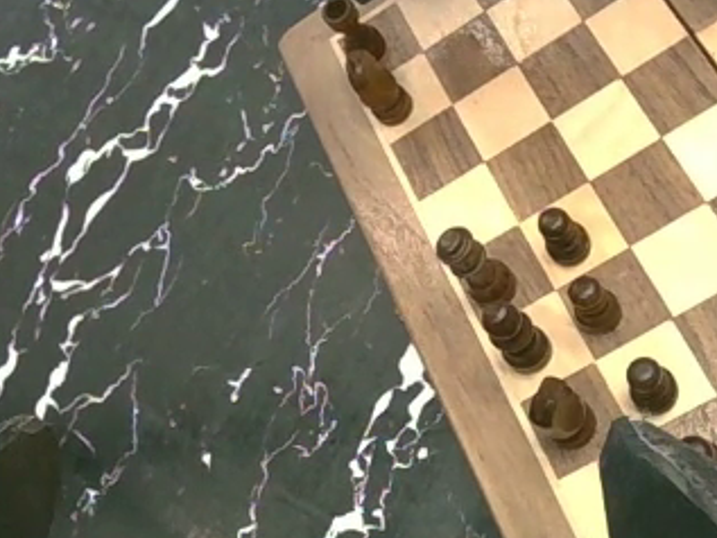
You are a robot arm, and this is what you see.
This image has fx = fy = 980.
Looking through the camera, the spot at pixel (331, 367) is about 406 mm away.
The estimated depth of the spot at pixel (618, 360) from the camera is 331 mm.
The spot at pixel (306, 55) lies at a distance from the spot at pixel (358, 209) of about 83 mm.
